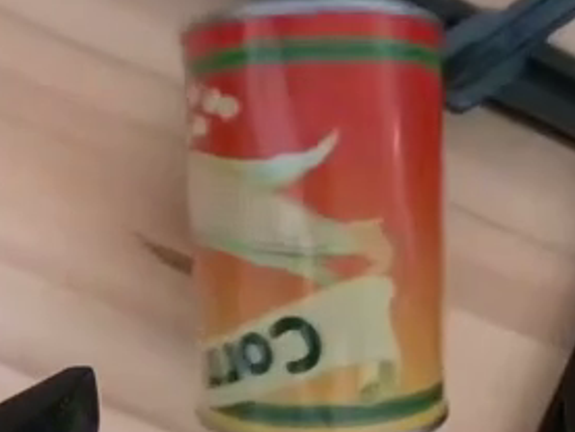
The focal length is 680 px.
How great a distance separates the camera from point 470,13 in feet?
0.687

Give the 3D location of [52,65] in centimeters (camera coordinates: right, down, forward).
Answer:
(-7.1, -4.5, 20.8)

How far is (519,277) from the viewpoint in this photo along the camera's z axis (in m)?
0.226

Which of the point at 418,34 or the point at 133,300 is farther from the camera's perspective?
the point at 133,300

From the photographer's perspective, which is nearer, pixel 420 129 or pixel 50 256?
pixel 420 129

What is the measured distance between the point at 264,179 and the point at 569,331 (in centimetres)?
14.0

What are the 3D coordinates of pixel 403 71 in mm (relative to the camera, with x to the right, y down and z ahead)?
(25, -31, 150)

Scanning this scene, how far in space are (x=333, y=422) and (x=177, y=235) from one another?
9.1 cm

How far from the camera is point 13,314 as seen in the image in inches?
8.13

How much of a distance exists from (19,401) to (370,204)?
0.083 metres

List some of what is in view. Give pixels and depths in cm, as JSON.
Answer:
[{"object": "red-and-orange labelled tin", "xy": [316, 227], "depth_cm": 14.4}]

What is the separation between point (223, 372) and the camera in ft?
0.495

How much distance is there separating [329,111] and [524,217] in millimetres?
110

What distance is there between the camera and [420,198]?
15.1 centimetres

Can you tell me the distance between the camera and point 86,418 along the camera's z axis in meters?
0.098

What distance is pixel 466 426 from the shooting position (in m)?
0.223

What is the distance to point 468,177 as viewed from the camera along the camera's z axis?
0.735 ft

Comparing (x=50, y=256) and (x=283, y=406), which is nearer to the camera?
(x=283, y=406)
